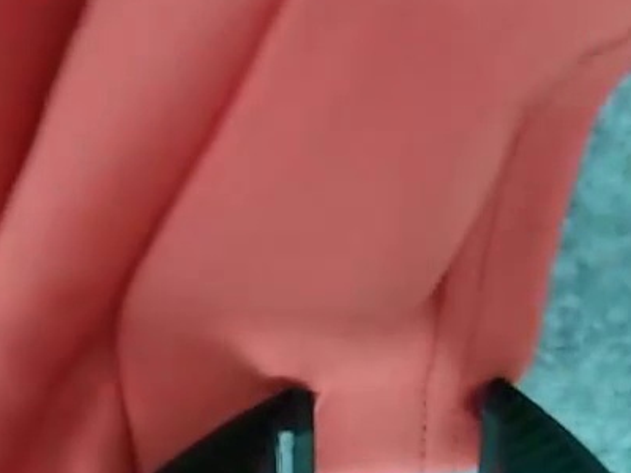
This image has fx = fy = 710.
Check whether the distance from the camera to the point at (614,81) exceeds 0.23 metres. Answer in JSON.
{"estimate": false}
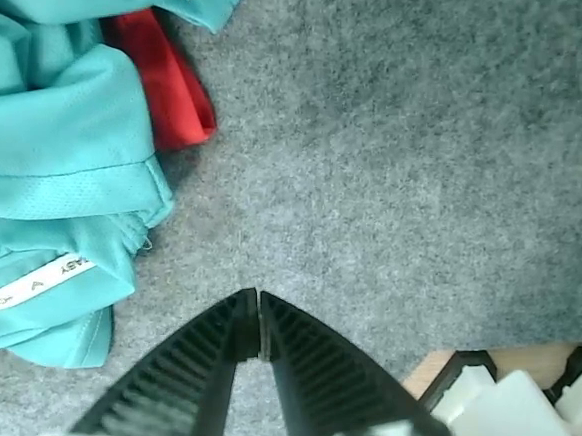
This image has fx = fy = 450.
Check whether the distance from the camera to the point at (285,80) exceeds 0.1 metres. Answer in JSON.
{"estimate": true}
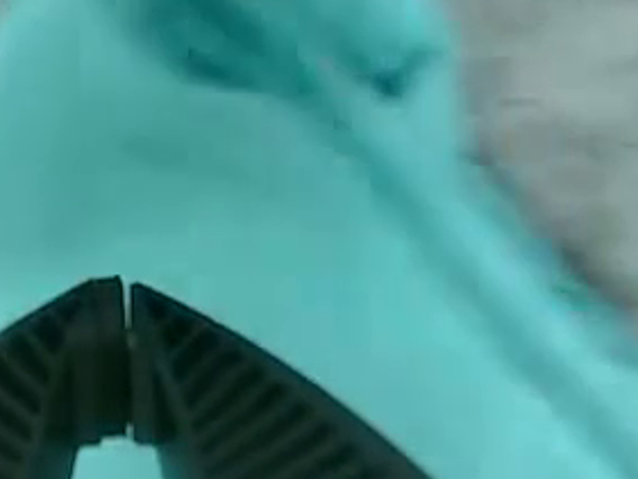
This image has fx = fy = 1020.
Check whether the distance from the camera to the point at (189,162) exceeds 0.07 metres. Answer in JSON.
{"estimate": true}
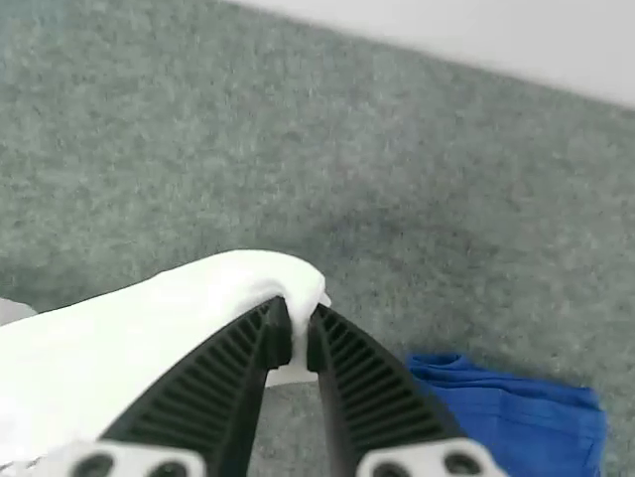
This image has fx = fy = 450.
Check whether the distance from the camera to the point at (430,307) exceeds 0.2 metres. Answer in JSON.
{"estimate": true}
